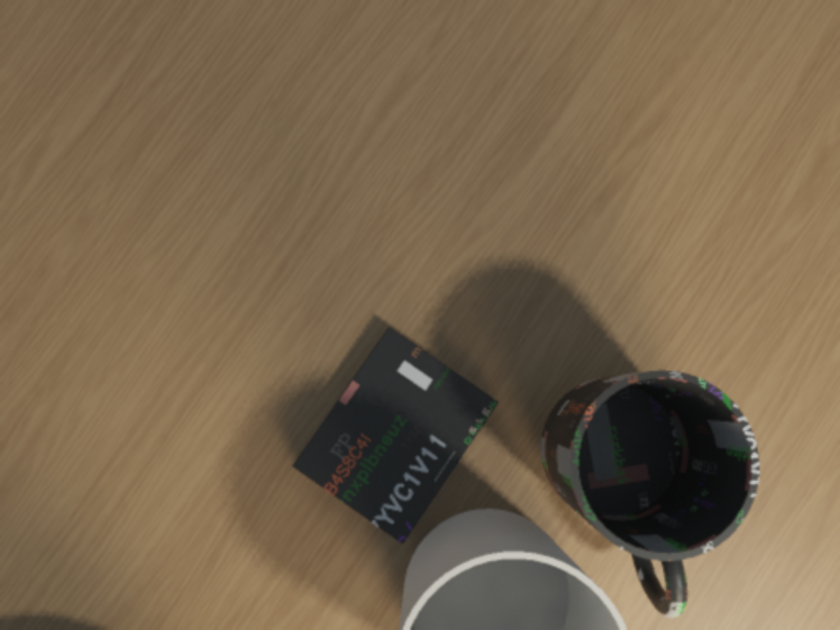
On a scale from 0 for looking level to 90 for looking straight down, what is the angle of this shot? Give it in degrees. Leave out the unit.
85

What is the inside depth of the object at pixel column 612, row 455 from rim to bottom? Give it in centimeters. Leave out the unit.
11

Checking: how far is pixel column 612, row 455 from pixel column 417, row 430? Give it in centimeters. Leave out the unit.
11

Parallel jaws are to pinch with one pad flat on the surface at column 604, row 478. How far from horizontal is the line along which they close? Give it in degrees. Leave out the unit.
90

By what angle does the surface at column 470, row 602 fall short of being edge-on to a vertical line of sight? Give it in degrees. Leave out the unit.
90

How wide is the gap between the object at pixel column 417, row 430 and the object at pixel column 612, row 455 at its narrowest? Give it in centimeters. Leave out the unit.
3

